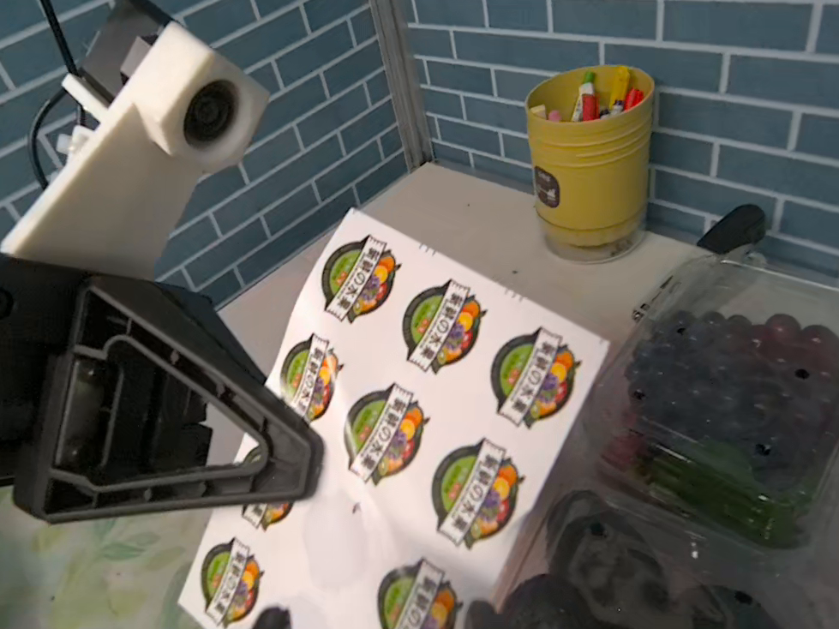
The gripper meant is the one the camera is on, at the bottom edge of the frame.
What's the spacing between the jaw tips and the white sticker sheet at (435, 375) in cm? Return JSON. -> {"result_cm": 7.5}
